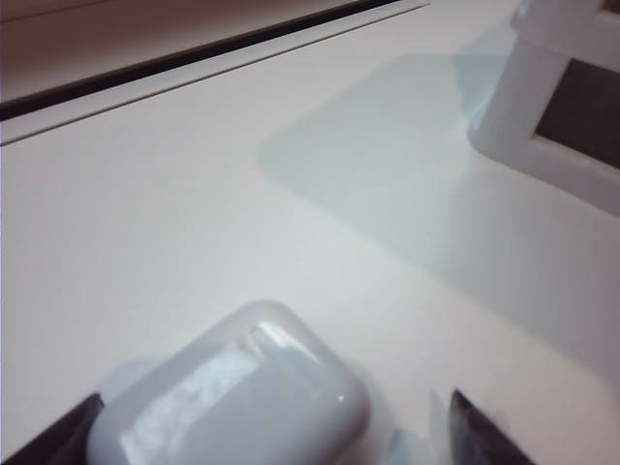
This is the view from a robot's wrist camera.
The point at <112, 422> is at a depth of 8 cm.
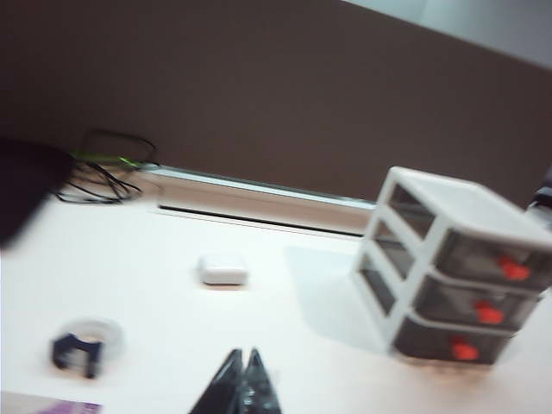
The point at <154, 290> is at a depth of 40 cm.
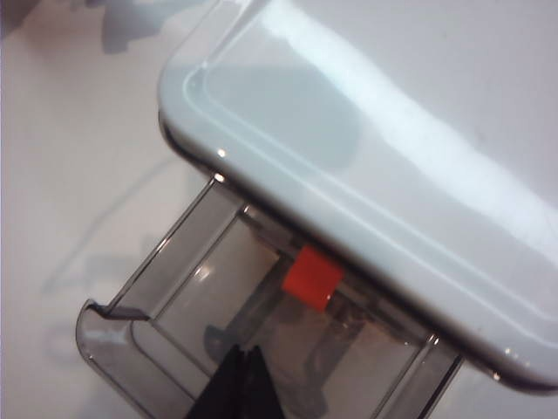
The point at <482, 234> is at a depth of 10 cm.
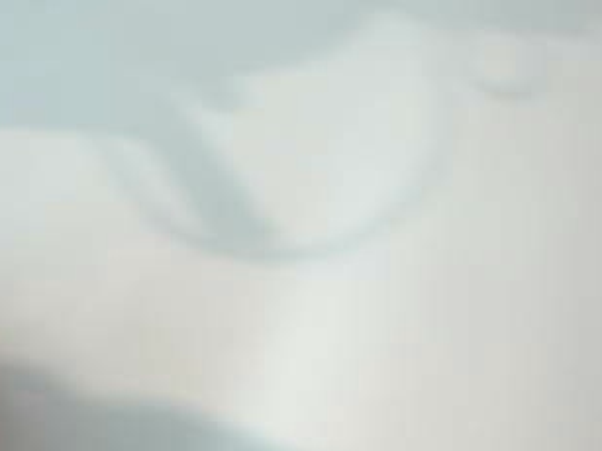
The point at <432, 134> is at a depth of 33 cm.
